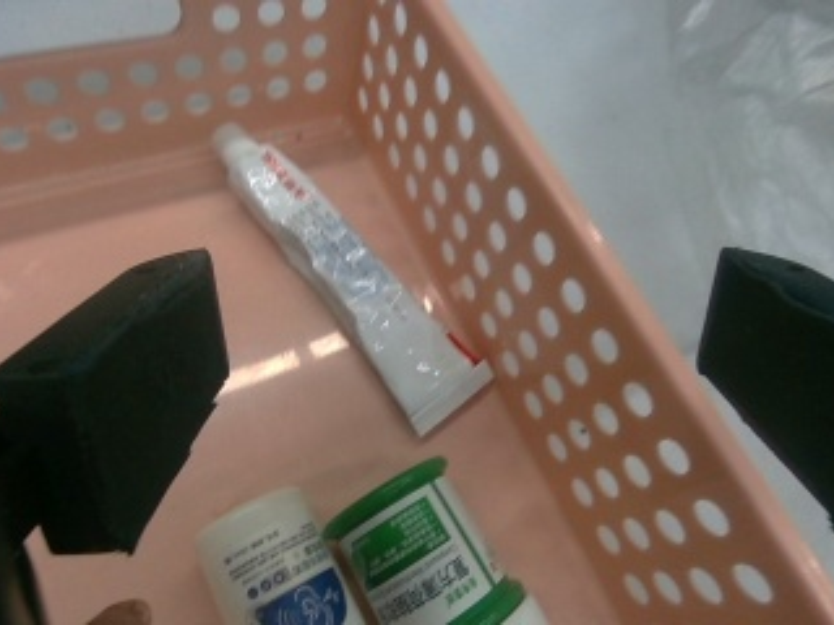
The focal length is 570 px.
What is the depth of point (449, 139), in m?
0.175
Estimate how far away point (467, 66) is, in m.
0.155
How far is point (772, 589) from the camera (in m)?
0.118
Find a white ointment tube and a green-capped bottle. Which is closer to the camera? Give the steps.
White ointment tube: at (337, 266), depth ≈ 19.3 cm
Green-capped bottle: at (418, 548), depth ≈ 14.0 cm
Compare the depths: 14.0 < 19.3
Closer: green-capped bottle
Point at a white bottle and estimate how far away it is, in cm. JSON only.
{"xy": [269, 558], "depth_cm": 13.9}
